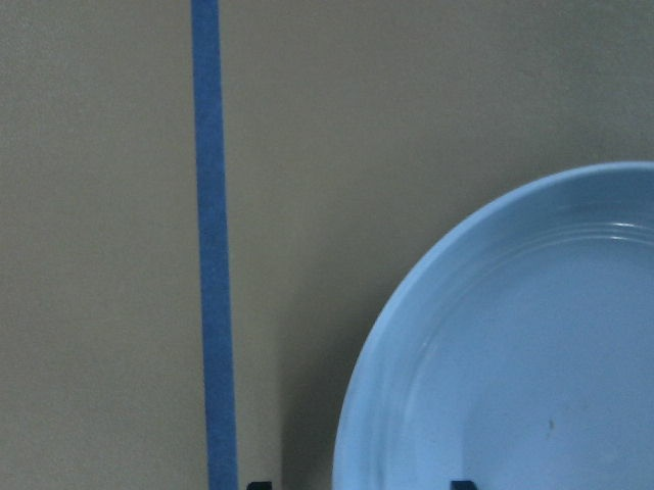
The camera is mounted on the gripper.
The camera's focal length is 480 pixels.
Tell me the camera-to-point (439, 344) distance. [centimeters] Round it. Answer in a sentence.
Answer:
From the viewpoint of this photo, point (439, 344) is 16 cm away.
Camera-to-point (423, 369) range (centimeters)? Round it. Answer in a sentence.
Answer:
The camera is separated from point (423, 369) by 16 cm.
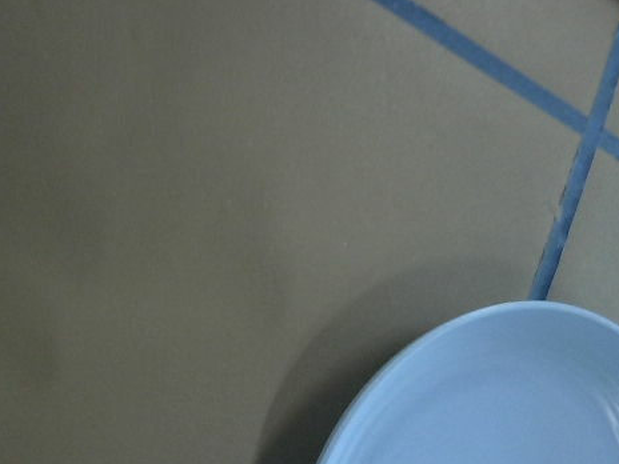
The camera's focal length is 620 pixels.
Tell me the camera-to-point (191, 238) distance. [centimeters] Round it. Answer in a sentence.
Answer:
From the viewpoint of this photo, point (191, 238) is 22 cm away.
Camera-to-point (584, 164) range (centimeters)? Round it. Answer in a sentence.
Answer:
The camera is separated from point (584, 164) by 29 cm.
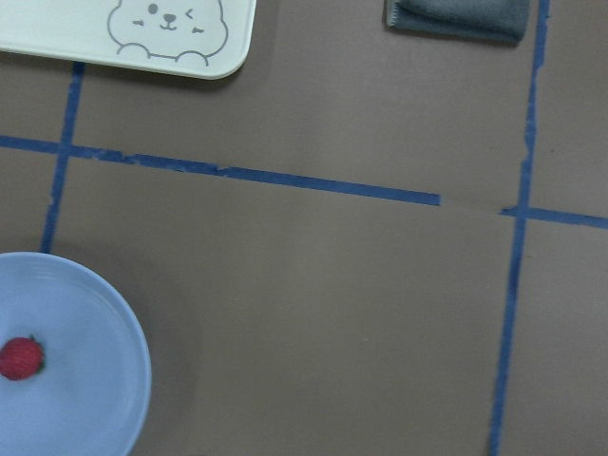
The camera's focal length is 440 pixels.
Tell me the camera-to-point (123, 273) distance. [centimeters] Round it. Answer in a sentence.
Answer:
From the viewpoint of this photo, point (123, 273) is 37 cm away.
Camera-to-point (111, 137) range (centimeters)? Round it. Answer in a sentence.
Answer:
The camera is separated from point (111, 137) by 37 cm.
